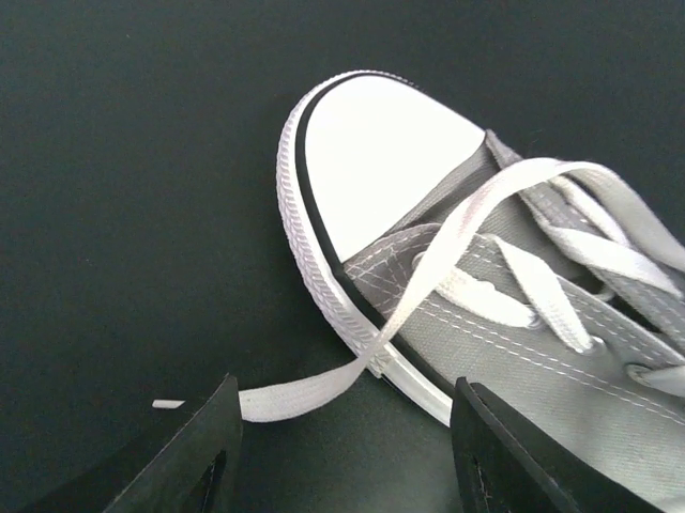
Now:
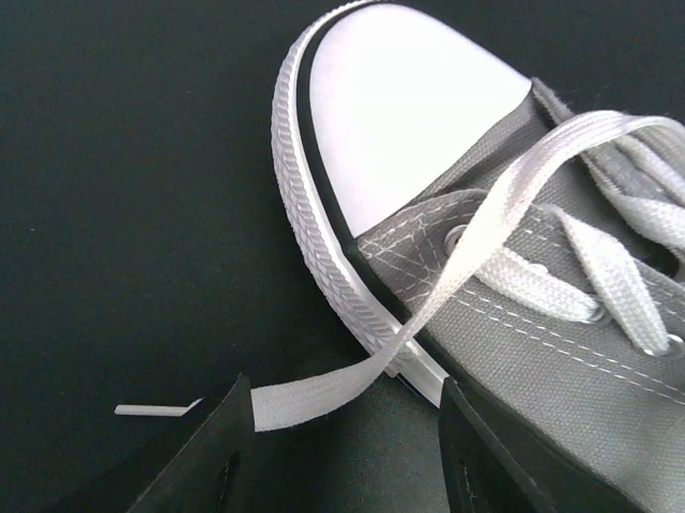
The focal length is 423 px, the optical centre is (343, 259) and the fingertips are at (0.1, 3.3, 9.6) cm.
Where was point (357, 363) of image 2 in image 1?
[347, 364]
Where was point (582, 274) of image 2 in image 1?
[518, 288]
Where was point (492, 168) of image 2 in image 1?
[450, 205]
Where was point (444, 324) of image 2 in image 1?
[415, 331]
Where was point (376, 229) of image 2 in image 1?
[357, 256]
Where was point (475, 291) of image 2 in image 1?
[439, 304]
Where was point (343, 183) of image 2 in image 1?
[331, 222]
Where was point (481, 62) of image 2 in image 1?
[445, 119]
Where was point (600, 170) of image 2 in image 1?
[534, 206]
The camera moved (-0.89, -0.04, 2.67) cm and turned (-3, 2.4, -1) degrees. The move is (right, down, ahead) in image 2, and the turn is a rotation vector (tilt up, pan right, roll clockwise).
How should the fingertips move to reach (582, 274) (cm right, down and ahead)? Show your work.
Match in image 1: (518, 288)
Lens distortion: small
With the camera's turn undone = (518, 288) rotated by (3, -2.4, 1) degrees = (497, 268)
Parallax in x = 497 − 582 = -85 px
Pixels from centre = 497 − 343 = 154 px
Depth = (focal length × move right − pixels from centre × move ahead) / parallax = (423 × (-0.89) − 154 × 2.67) / (-85) = (-376.47 − 411.18) / (-85) = -787.65 / (-85) = 9.3 cm
Right of the camera = (x − centre x) × depth / focal length = (582 − 343) × 9.3 / 423 = 5.3 cm
Down from the camera = (y − centre y) × depth / focal length = (274 − 259) × 9.3 / 423 = 0.3 cm
Offset = (right, down, depth) − fingertips = (5.3, 0.3, 9.3) − (0.1, 3.3, 9.6) = (5.2, -3.0, -0.3) cm
Between the fingers? no
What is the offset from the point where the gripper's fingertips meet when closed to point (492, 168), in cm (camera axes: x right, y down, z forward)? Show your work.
Match in image 1: (450, 205)
Lens distortion: small
With the camera's turn undone = (450, 205) rotated by (3, -2.4, 1) degrees = (433, 185)
Parallax in x = 433 − 492 = -59 px
Pixels from centre = 433 − 343 = 90 px
Depth = (focal length × move right − pixels from centre × move ahead) / parallax = (423 × (-0.89) − 90 × 2.67) / (-59) = (-376.47 − 240.3) / (-59) = -616.77 / (-59) = 10.5 cm
Right of the camera = (x − centre x) × depth / focal length = (492 − 343) × 10.5 / 423 = 3.7 cm
Down from the camera = (y − centre y) × depth / focal length = (168 − 259) × 10.5 / 423 = -2.3 cm
Offset = (right, down, depth) − fingertips = (3.7, -2.3, 10.5) − (0.1, 3.3, 9.6) = (3.6, -5.6, 0.9) cm
Between the fingers? no
